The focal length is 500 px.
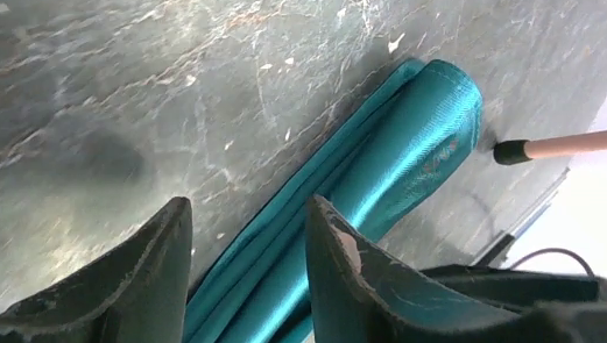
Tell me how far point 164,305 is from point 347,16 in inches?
4.74

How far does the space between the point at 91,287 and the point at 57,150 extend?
2.00 inches

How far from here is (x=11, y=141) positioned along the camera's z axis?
107 mm

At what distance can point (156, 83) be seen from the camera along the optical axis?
12.9 cm

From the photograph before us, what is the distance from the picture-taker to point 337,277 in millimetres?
93

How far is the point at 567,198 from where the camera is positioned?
86.8cm

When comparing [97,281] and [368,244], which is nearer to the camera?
[97,281]

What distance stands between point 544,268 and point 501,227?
36.2 centimetres

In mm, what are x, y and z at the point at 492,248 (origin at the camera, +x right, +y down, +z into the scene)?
(242, 99, 686)

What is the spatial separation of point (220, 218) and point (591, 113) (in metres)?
0.665

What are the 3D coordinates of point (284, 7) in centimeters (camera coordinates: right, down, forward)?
(-0.6, -5.0, 15.1)

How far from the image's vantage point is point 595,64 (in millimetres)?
550

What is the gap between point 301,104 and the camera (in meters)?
0.184

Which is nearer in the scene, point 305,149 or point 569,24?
point 305,149

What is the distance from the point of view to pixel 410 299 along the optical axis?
7.8 centimetres

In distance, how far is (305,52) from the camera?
17.1 cm

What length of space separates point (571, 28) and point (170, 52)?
376 millimetres

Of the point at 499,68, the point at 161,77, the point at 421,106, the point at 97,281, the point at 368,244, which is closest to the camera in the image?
the point at 97,281

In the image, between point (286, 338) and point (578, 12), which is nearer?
point (286, 338)

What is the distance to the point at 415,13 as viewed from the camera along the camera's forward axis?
0.212 metres

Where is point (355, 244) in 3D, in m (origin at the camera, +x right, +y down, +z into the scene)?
(0.010, 0.015, 0.105)

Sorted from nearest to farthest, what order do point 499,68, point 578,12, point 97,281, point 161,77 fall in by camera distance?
point 97,281 → point 161,77 → point 499,68 → point 578,12
